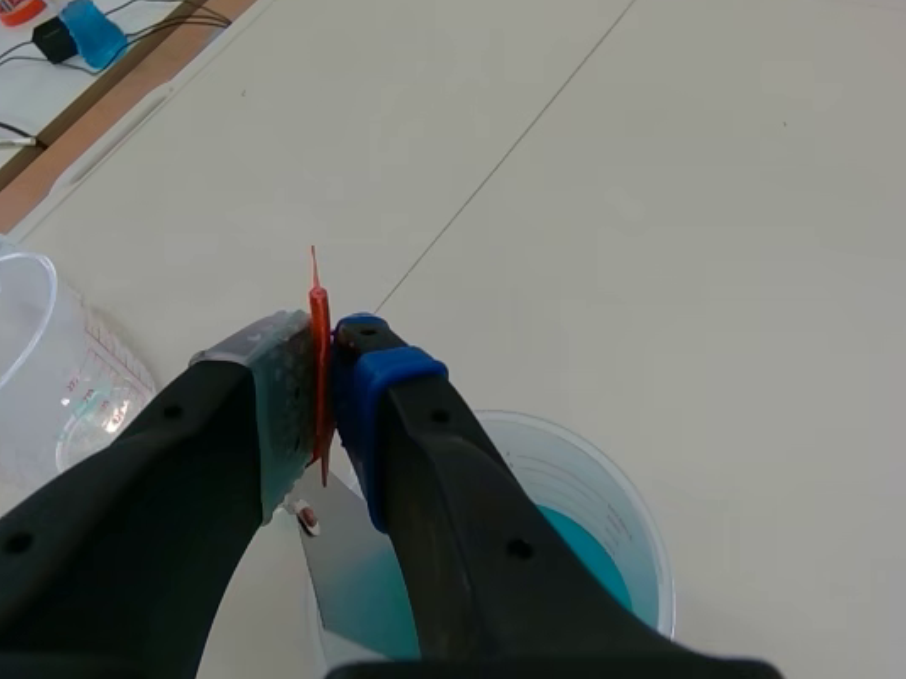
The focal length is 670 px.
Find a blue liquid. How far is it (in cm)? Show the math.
Location: (100, 39)
Edges: (77, 46), (106, 18)
Apparent size = √((106 − 77)² + (46 − 18)²) = 40 px
Physical size ≈ 5.8 cm
Depth = focal length × physical size / apparent size = 670 × 5.8 / 40 = 97.2 cm
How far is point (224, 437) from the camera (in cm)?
9.3
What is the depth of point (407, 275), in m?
0.337
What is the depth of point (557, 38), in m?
0.395
